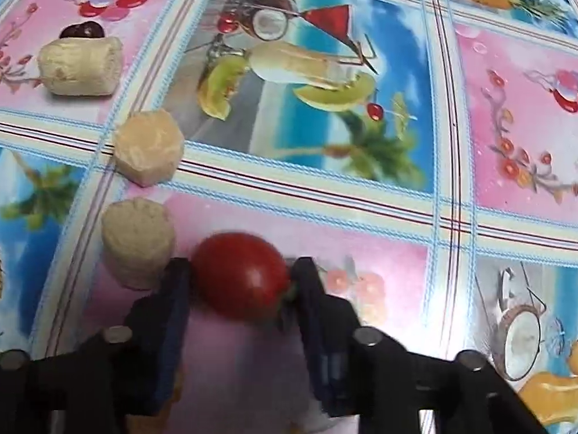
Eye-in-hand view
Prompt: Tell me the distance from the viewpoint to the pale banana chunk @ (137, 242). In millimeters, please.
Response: Approx. 109 mm

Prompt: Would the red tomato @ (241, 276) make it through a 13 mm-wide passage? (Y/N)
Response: N

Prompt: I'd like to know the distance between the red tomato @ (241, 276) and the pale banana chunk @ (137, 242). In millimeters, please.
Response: Approx. 35 mm

